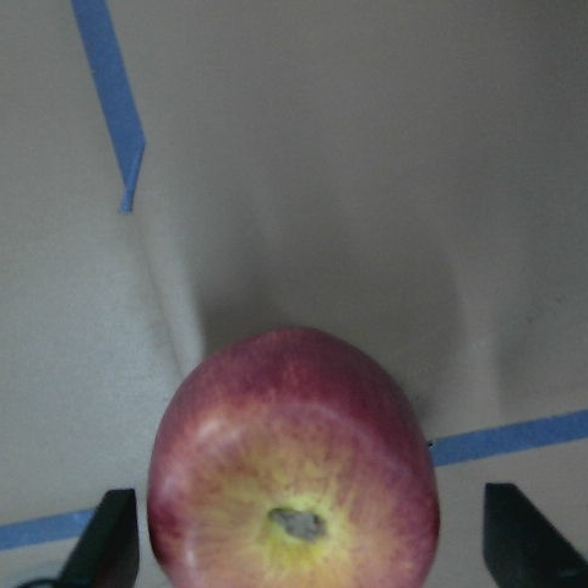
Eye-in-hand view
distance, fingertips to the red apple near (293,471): 0.04 meters
